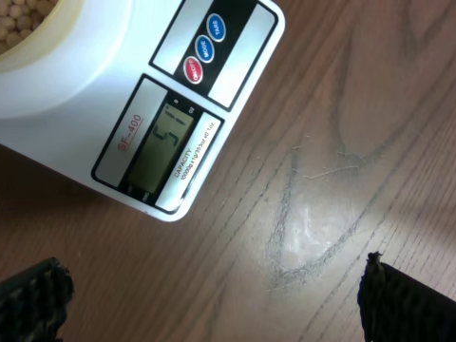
Tell me whether the white scale seen at [85, 92] is left or right of the end effector. Left
Tell me the along-axis distance from the gripper's tips to the white scale seen at [85, 92]. (in mm) Around 102 millimetres
Should the gripper go up or down in the onboard camera view so it's aimed squarely at the white scale seen at [85, 92]? Up
